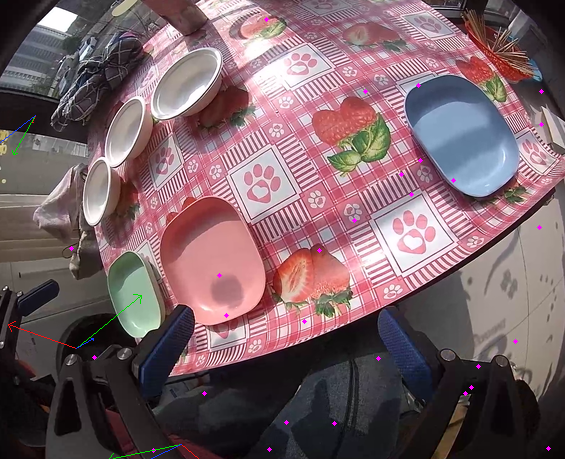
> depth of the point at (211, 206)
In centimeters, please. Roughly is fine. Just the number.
27
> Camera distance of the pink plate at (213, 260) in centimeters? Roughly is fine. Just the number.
27
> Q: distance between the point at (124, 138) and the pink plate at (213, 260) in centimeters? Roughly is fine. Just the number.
32
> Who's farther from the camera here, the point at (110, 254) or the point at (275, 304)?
point at (110, 254)
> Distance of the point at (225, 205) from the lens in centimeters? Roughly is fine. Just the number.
26
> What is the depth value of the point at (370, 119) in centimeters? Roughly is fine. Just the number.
21
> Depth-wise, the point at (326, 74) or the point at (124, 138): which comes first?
point at (326, 74)
